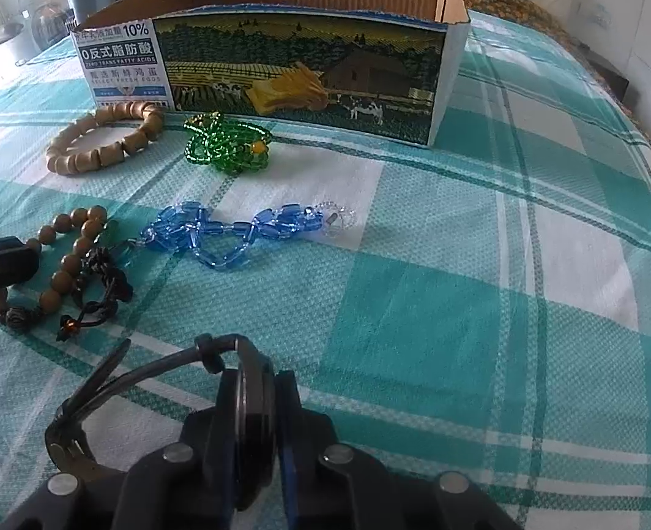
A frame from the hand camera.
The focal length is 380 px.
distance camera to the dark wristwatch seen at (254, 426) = 3.4 in
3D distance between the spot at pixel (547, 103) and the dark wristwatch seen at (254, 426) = 15.7 in
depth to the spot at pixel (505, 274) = 6.9 in
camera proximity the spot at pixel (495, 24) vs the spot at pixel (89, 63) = The spot at pixel (89, 63)
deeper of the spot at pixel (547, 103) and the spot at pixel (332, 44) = The spot at pixel (547, 103)
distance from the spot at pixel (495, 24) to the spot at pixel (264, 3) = 17.5 in
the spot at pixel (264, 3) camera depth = 13.3 in
